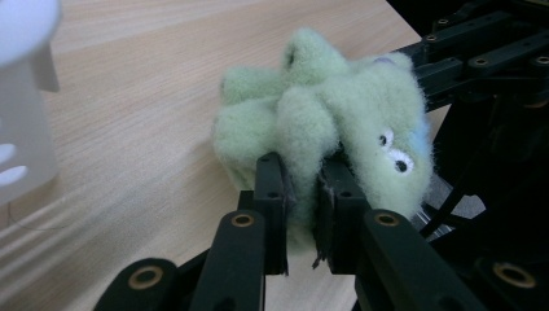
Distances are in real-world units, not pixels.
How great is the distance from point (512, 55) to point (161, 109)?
0.176m

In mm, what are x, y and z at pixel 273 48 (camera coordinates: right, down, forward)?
(-1, -82, 214)

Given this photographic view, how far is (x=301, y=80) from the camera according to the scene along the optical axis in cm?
9.5

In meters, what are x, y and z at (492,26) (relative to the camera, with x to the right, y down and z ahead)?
(0.121, -0.072, 0.155)

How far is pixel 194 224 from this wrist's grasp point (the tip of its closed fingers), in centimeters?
5.3

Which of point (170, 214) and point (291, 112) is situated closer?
point (291, 112)

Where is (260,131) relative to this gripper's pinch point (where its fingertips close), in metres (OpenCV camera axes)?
(-0.014, -0.015, -0.023)

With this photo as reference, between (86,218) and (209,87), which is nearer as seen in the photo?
(86,218)

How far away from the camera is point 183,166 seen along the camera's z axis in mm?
137

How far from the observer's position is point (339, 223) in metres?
0.067

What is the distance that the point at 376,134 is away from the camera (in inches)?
3.31

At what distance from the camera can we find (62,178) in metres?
0.111

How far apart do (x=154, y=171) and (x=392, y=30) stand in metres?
0.324

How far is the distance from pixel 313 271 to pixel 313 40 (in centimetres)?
11.0

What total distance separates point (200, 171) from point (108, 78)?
66 millimetres

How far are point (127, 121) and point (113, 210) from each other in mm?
44

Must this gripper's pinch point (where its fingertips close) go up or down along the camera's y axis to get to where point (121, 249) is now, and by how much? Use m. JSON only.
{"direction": "down", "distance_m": 0.029}

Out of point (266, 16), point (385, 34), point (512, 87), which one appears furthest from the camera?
point (385, 34)

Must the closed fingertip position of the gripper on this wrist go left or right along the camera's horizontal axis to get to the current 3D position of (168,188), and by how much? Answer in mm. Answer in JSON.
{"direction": "left", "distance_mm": 58}

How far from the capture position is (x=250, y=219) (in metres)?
0.065

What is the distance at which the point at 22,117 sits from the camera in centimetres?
6.9

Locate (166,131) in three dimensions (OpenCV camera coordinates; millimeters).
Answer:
(-55, -12, 141)

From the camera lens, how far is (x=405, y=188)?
0.286ft

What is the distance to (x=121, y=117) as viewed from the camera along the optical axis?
0.439 feet

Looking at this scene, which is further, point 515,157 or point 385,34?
point 385,34

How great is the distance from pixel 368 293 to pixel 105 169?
11.3 centimetres

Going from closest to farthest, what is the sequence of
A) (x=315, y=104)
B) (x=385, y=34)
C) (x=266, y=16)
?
(x=315, y=104) → (x=266, y=16) → (x=385, y=34)
